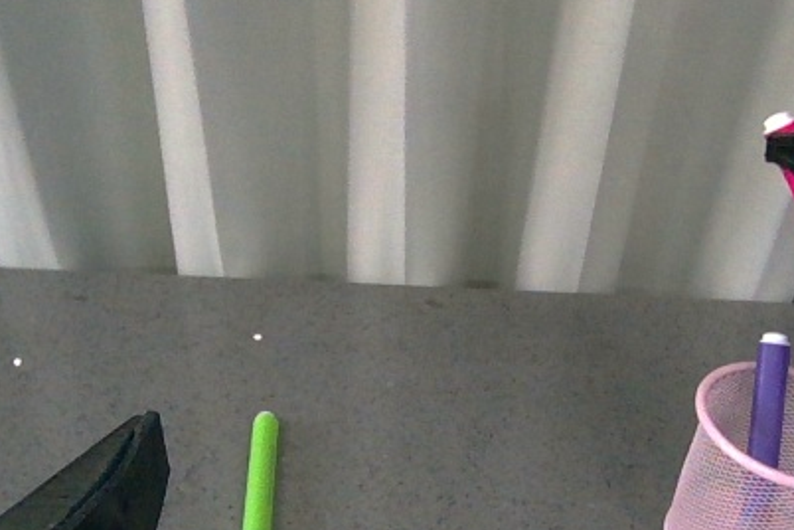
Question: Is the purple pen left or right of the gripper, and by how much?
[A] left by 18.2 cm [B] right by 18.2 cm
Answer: B

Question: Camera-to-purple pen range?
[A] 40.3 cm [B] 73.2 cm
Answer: A

